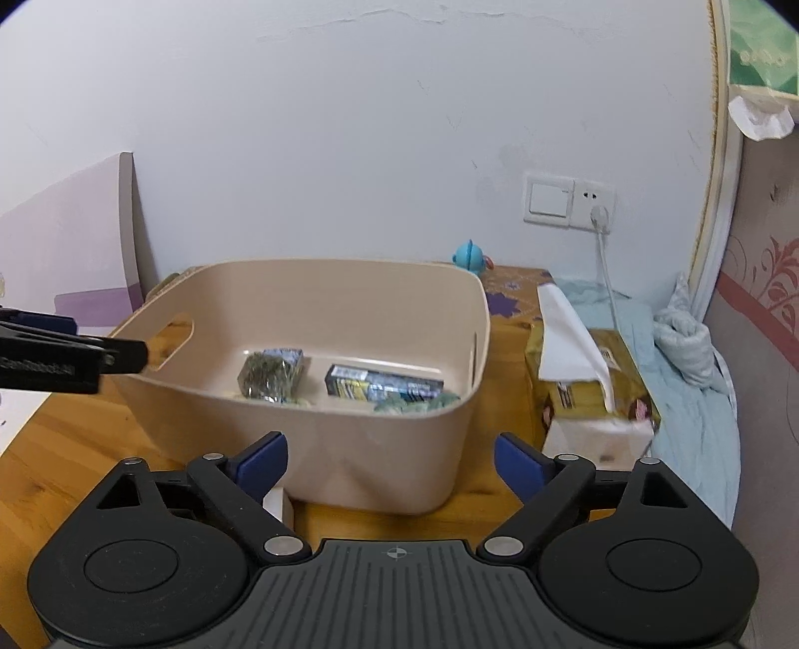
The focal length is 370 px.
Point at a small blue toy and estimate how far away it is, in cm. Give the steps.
Pixel: (470, 256)
Opposite edges: (458, 247), (483, 273)
Apparent span = sqrt((483 - 458)**2 + (273 - 247)**2) = 36 px
Real span ~ 5.5 cm
Distance from the camera = focal length * real span / apparent span = 370 * 5.5 / 36 = 56.5 cm
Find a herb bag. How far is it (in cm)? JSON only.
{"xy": [267, 377], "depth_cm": 32.0}
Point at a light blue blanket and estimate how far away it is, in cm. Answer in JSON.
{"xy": [689, 400], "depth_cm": 42.5}
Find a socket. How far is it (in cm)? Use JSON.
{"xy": [590, 201], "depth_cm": 55.4}
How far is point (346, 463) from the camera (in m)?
0.208
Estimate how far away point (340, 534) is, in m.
0.243
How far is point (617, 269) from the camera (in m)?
0.619
